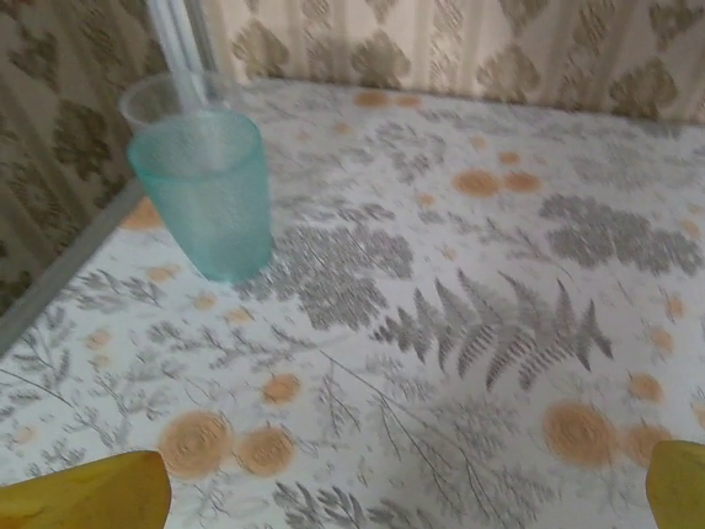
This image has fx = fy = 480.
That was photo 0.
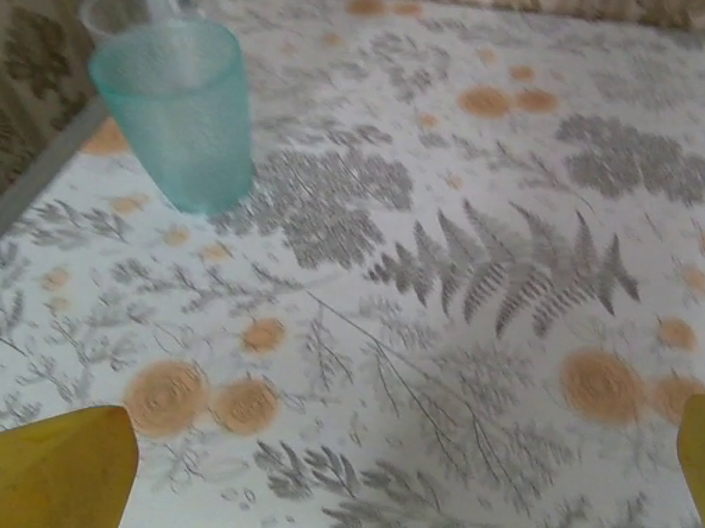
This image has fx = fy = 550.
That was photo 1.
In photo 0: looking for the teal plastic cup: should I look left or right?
left
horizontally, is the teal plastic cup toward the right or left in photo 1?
left
